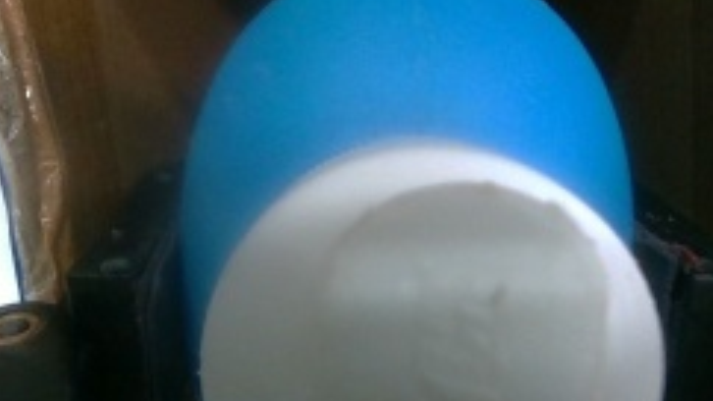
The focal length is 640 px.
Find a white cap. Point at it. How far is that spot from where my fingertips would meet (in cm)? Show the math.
Where the fingertips would meet: pixel (373, 205), depth ≈ 11.4 cm
White cap: pixel (434, 364), depth ≈ 5.8 cm
Forward = object depth - fingertip depth = 5.8 - 11.4 = -5.6 cm
Right of the fingertips ≈ 0.1 cm
Down from the fingertips ≈ 1.1 cm
Distance = √(forward² + right² + down²) = √((-5.6)² + 0.1² + 1.1²) = 5.7 cm
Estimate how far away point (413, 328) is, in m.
0.058
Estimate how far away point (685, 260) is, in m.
0.071
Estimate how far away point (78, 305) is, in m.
0.068
